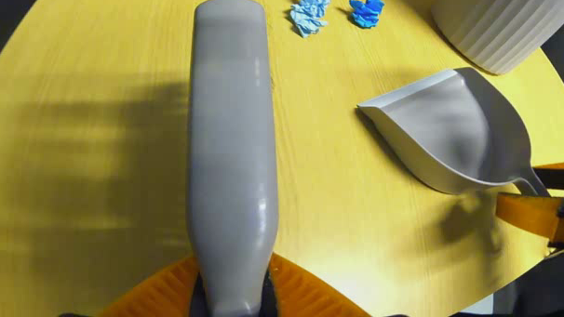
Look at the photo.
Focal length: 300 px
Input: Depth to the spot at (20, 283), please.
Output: 14.8 centimeters
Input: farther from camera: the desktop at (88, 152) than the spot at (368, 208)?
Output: no
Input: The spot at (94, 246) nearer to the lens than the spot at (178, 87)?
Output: yes
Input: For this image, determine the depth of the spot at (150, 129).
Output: 22.5 centimeters
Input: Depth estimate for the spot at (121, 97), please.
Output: 22.8 centimeters
